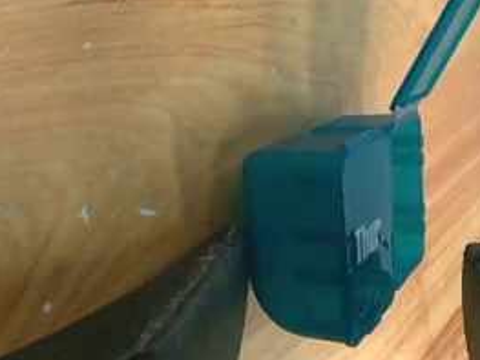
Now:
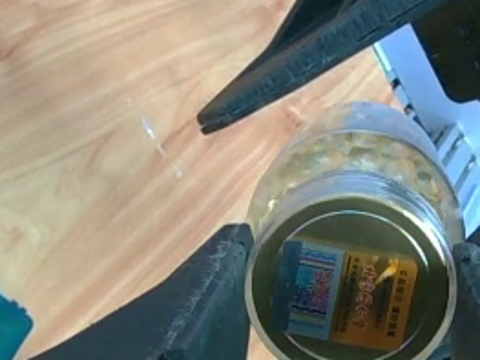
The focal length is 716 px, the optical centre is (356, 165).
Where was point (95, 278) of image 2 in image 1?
[461, 139]
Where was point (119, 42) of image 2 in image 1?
out of view
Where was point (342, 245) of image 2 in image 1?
out of view
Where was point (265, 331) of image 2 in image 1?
moved
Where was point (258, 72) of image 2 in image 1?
moved
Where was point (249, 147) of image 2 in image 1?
out of view
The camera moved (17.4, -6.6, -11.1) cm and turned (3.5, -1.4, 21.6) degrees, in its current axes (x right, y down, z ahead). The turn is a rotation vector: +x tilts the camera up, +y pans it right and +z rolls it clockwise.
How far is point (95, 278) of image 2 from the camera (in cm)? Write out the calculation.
In image 1: (461, 139)
Lens distortion: small
With the camera's turn undone = (461, 139) rotated by (-3.5, 1.4, -21.6) degrees = (469, 142)
Shift in x = 469 - 95 = 374 px
Pixels from centre = 469 - 356 = 113 px
Depth = (focal length · move right - pixels from centre · move ahead) / shift = (716 · 17.4 - 113 · (-11.1)) / 374 = (12458.4 - (-1254.3)) / 374 = 13712.7 / 374 = 36.7 cm
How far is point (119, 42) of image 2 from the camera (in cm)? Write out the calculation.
In image 1: out of view, so can't triangulate
Depth by eye ≈ 42.2 cm
